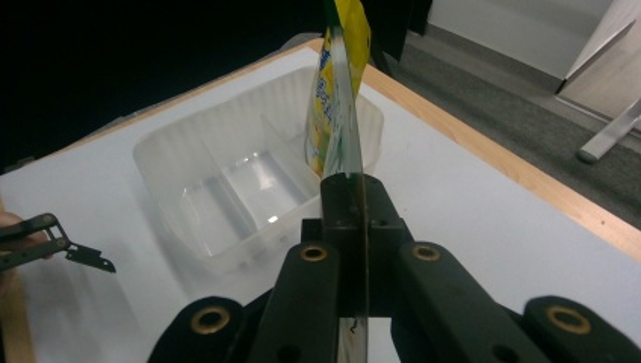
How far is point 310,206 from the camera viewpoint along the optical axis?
333 mm

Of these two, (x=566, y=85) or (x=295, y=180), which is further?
(x=566, y=85)

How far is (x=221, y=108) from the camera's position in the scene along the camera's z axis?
0.364m

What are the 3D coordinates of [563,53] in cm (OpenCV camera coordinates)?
(103.9, -54.4, 139.3)

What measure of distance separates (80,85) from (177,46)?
35.9cm

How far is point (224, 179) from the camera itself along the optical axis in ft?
1.285

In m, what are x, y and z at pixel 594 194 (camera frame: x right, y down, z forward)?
(0.983, 0.048, 1.165)

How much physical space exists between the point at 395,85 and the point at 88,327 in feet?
1.697

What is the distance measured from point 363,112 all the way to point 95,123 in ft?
4.203

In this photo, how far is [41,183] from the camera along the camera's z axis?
0.417 metres

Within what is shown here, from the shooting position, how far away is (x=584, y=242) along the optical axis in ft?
1.124

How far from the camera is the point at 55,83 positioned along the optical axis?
1065 mm

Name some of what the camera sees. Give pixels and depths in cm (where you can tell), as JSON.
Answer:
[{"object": "yellow pouch", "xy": [325, 114]}, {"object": "container", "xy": [189, 148], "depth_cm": 37.0}]

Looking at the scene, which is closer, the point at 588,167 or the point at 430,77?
the point at 588,167

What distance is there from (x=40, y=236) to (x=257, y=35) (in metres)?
1.375

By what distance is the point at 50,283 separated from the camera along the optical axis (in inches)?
13.15

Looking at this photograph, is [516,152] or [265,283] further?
[516,152]

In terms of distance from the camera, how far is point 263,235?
316 millimetres
